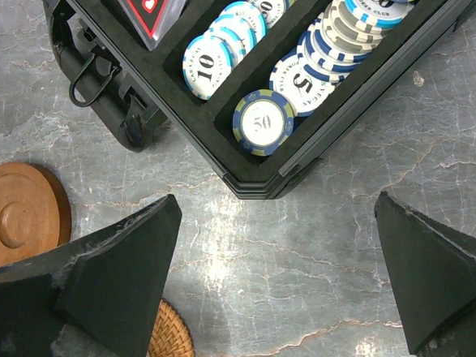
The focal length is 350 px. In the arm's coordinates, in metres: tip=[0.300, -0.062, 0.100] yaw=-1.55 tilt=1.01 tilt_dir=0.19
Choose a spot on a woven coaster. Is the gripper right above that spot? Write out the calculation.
Woven coaster: pixel (169, 326)
Where the gripper would land: (314, 201)
Error right in the picture ≈ -0.107 m
Error up in the picture ≈ -0.091 m
Picture right, in the arm's axes = (cos(yaw), sin(yaw)) = (cos(-1.55), sin(-1.55)) = (0.021, -1.000)
Picture up, in the arm's axes = (-sin(yaw), cos(yaw)) = (1.000, 0.021)
Move = error right * picture right + error up * picture up = -0.107 * (0.021, -1.000) + (-0.091) * (1.000, 0.021) = (-0.093, 0.105) m
New position = tip + move = (0.300, -0.062) + (-0.093, 0.105) = (0.207, 0.043) m
Distance to move = sqrt((-0.093)^2 + 0.105^2) = 0.140 m
Lined up (within 0.02 m)? 0.140 >= 0.02, so no
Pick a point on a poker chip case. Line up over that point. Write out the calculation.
Poker chip case: pixel (126, 77)
Where the gripper would land: (314, 201)
Error right in the picture ≈ -0.116 m
Error up in the picture ≈ 0.081 m
Picture right, in the arm's axes = (cos(yaw), sin(yaw)) = (cos(-1.55), sin(-1.55)) = (0.021, -1.000)
Picture up, in the arm's axes = (-sin(yaw), cos(yaw)) = (1.000, 0.021)
Move = error right * picture right + error up * picture up = -0.116 * (0.021, -1.000) + 0.081 * (1.000, 0.021) = (0.079, 0.118) m
New position = tip + move = (0.300, -0.062) + (0.079, 0.118) = (0.379, 0.056) m
Distance to move = sqrt(0.079^2 + 0.118^2) = 0.142 m
Already lined up (within 0.02 m)? 0.142 >= 0.02, so no
